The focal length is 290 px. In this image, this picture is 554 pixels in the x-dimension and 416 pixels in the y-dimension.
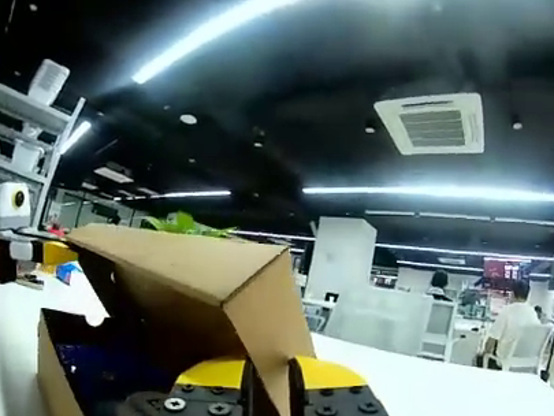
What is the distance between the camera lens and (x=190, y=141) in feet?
13.264

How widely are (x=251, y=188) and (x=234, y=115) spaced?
2.088 meters

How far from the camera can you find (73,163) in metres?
4.628

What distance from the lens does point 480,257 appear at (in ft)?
14.697

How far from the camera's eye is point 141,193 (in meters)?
5.493

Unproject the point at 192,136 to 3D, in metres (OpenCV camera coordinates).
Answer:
(-1.188, -1.034, 3.889)

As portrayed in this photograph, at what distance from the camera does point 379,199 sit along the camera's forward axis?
452.2 centimetres

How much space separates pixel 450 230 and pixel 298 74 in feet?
13.752

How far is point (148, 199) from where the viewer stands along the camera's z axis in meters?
5.564

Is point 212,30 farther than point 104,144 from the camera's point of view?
No

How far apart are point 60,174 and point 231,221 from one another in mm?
3615

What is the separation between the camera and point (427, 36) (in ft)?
5.386

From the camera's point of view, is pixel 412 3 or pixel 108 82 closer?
pixel 412 3

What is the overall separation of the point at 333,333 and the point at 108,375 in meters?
1.136

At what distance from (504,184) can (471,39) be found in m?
2.319

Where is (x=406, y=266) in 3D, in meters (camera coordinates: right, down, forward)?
(2.662, 1.144, 5.377)

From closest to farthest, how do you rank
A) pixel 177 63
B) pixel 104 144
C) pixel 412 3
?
1. pixel 412 3
2. pixel 177 63
3. pixel 104 144

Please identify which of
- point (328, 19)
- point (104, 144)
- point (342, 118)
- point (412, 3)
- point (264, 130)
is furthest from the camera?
point (104, 144)

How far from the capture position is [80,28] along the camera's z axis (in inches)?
76.43

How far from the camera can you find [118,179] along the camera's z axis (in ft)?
16.706

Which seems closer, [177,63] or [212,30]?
[212,30]

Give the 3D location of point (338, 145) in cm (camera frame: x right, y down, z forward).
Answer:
(75.0, -75.8, 339.9)

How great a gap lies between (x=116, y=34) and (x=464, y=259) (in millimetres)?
6323
